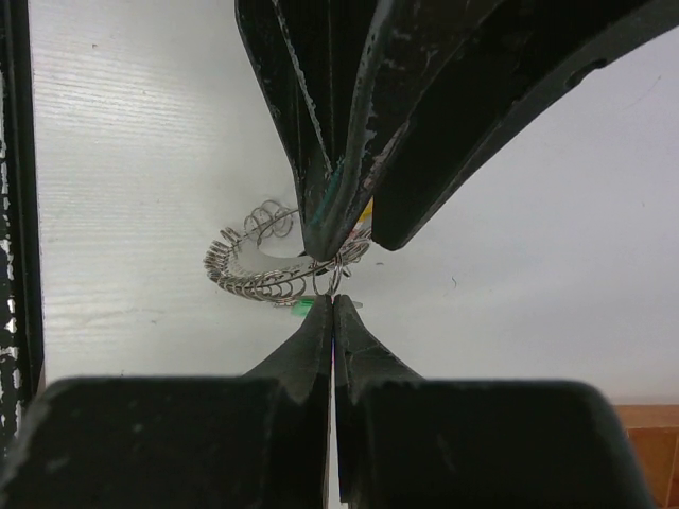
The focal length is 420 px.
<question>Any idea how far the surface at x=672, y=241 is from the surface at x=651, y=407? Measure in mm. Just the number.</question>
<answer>188</answer>
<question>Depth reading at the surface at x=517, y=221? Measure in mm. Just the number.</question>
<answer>378</answer>
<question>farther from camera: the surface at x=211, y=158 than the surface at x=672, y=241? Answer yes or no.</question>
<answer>no</answer>
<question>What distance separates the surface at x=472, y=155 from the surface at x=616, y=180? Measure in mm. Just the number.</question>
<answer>401</answer>
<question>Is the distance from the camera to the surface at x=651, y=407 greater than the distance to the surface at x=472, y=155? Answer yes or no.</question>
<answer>yes</answer>
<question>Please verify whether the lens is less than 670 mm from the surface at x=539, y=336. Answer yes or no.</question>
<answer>yes</answer>
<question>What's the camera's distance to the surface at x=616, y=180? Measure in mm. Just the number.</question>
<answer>417</answer>
